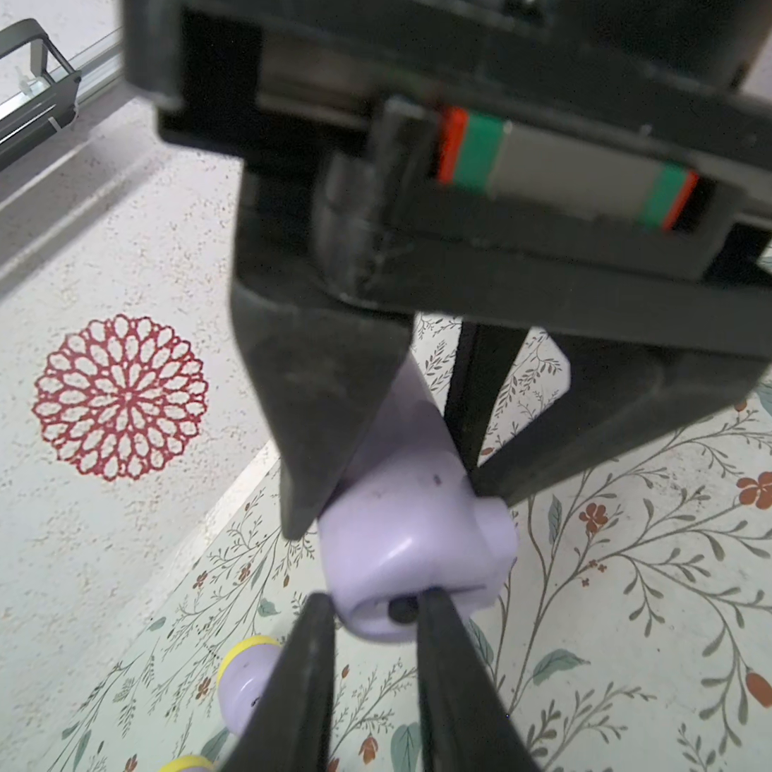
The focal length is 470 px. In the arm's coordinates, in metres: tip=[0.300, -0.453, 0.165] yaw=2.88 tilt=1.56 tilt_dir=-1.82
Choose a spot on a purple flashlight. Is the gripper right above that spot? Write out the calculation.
Purple flashlight: at (399, 533)
Going straight down, the gripper lands at: (386, 612)
Error right in the image: about 0.013 m
Error up in the image: about 0.001 m
Image right, in the arm's axes = (cos(yaw), sin(yaw)) = (cos(2.88), sin(2.88)) = (-0.966, 0.259)
Image up, in the arm's axes = (-sin(yaw), cos(yaw)) = (-0.259, -0.966)
Move = error right * image right + error up * image up = 0.013 * (-0.966, 0.259) + 0.001 * (-0.259, -0.966) = (-0.013, 0.002) m
Goal = tip + move = (0.300, -0.453) + (-0.013, 0.002) = (0.287, -0.451) m
Length of the move = sqrt((-0.013)^2 + 0.002^2) = 0.013 m
Lined up (within 0.02 m)? 0.013 < 0.02, so yes
